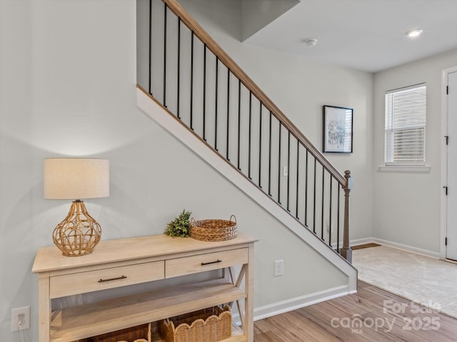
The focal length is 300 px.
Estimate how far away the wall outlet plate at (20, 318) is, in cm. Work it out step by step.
Edges: (20, 307), (20, 331)
True span ~ 13.5 cm
Apparent span = 331 - 307 = 24 px
Depth = focal length * true span / apparent span = 300 * 13.5 / 24 = 168.8 cm
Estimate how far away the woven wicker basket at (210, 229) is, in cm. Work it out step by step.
Edges: (189, 231), (237, 227)
True span ~ 30.9 cm
Apparent span = sqrt((237 - 189)**2 + (231 - 227)**2) = 48 px
Depth = focal length * true span / apparent span = 300 * 30.9 / 48 = 193.1 cm
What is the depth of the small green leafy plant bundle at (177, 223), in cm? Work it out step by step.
Edges: (184, 209), (184, 237)
True span ~ 19.0 cm
Apparent span = 237 - 209 = 28 px
Depth = focal length * true span / apparent span = 300 * 19.0 / 28 = 203.6 cm
